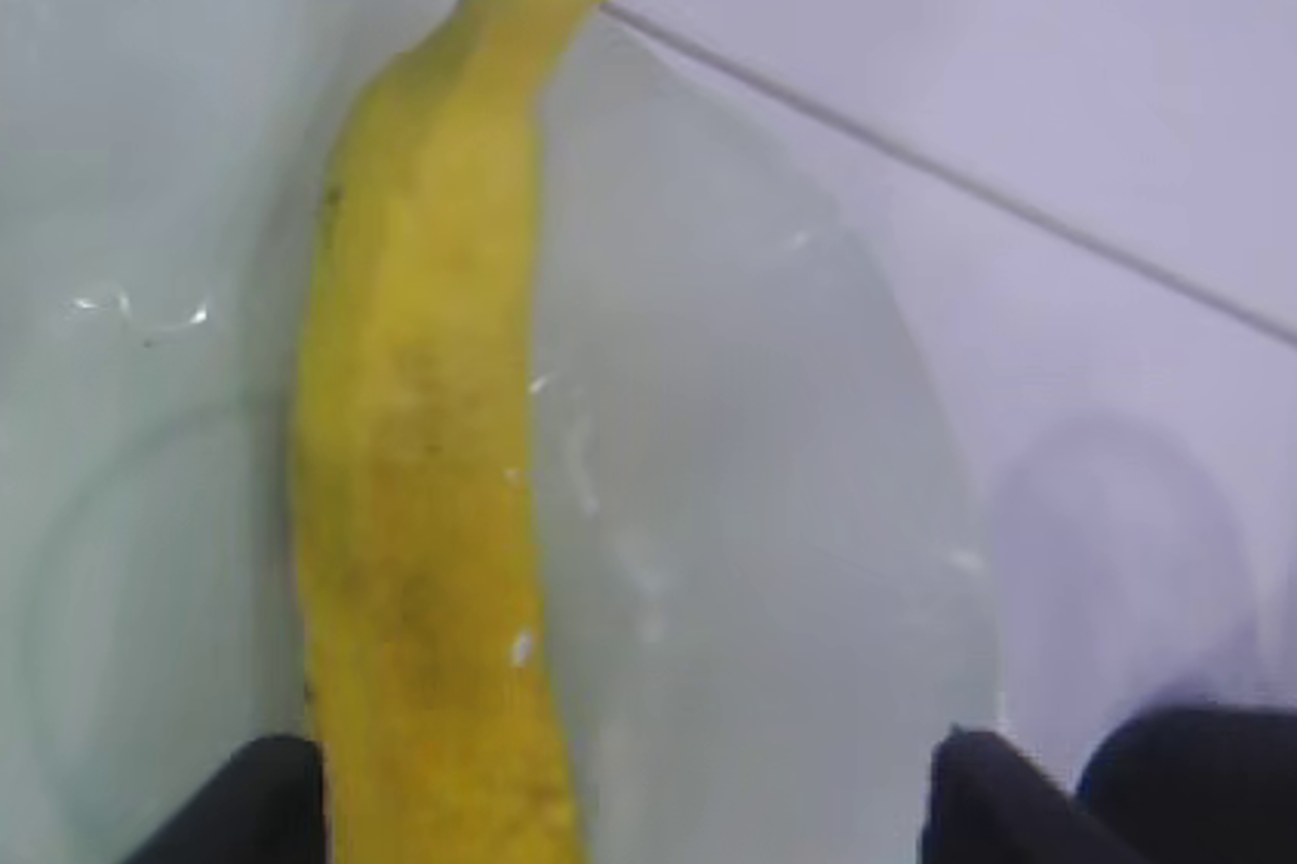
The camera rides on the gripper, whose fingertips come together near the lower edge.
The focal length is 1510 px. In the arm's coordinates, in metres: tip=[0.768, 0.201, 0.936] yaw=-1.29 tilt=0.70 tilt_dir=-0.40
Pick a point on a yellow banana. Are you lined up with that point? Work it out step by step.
Yellow banana: pixel (431, 653)
Spot straight below the gripper: (184, 758)
Offset right in the picture ~ 0.031 m
Offset up in the picture ~ 0.017 m
Picture right, in the arm's axes = (cos(yaw), sin(yaw)) = (cos(-1.29), sin(-1.29)) = (0.277, -0.961)
Picture up, in the arm's axes = (-sin(yaw), cos(yaw)) = (0.961, 0.277)
Move = offset right * picture right + offset up * picture up = 0.031 * (0.277, -0.961) + 0.017 * (0.961, 0.277) = (0.025, -0.025) m
Target = tip + move = (0.768, 0.201) + (0.025, -0.025) = (0.793, 0.176) m
Distance to move = sqrt(0.025**2 + (-0.025)**2) = 0.035 m
Lined up (within 0.02 m)? 0.035 >= 0.02, so no
